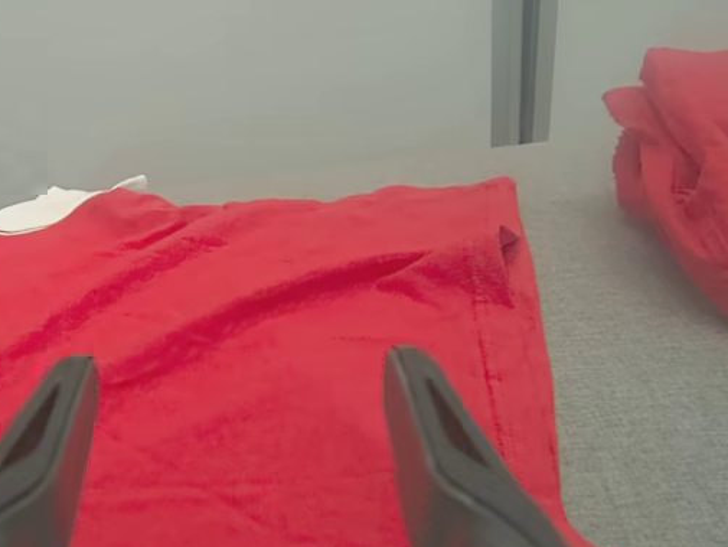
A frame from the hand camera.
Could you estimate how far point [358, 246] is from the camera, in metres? 0.391 m
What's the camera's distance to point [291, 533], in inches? 9.1 in
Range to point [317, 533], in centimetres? 23.0 cm
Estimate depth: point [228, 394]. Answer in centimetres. 28.1 cm
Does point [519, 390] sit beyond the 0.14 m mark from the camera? Yes
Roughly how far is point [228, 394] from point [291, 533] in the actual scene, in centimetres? 7.0 cm
